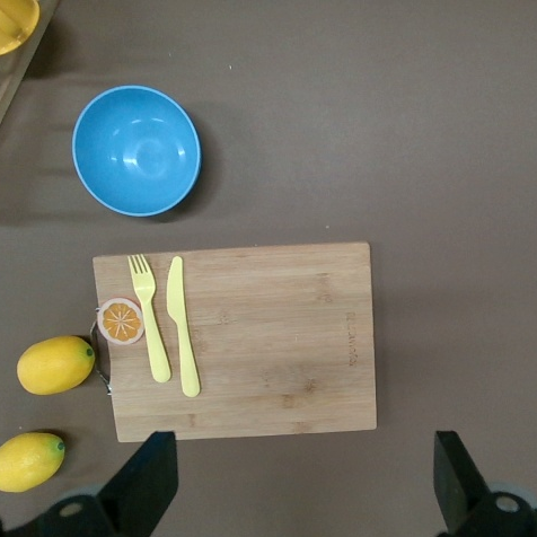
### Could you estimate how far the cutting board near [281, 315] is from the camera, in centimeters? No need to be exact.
53

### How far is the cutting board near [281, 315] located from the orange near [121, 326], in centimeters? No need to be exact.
19

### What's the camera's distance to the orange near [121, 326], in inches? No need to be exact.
21

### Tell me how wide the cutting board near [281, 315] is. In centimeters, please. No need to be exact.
32

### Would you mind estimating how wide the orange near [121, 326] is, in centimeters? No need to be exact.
6

